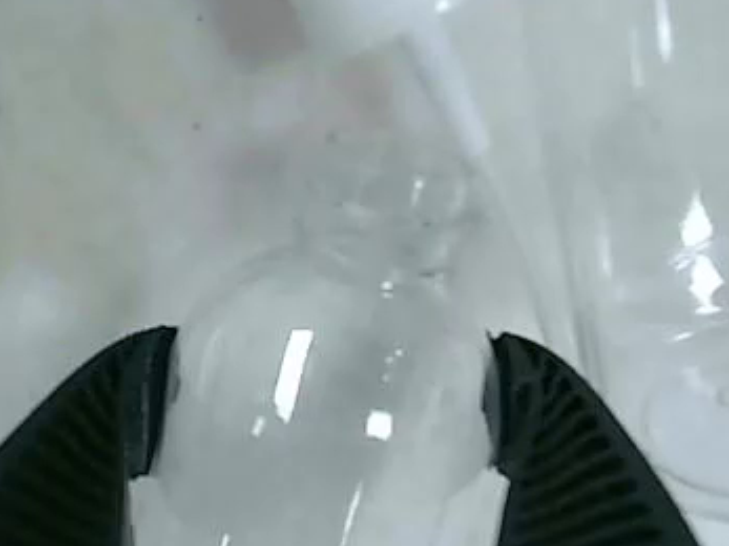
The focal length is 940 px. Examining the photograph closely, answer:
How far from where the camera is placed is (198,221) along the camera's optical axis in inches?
4.85

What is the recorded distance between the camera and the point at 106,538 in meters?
0.092

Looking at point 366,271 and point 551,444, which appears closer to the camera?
point 551,444

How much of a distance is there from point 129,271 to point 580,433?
2.41 inches

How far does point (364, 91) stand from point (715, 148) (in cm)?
4.5

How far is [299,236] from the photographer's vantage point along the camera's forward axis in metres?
0.128

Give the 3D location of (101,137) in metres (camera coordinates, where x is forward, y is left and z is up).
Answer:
(0.118, 0.033, 0.017)

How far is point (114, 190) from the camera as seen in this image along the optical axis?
4.76 inches

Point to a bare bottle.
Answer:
(303,465)

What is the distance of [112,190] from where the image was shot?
121 millimetres

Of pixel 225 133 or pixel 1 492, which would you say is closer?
pixel 1 492

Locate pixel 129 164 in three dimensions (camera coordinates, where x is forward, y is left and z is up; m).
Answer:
(0.120, 0.030, 0.014)

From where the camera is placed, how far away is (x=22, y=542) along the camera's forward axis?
90 mm

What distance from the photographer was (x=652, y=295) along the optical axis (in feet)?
0.425

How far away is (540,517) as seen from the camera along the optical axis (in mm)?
97

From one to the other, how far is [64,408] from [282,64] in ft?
0.159
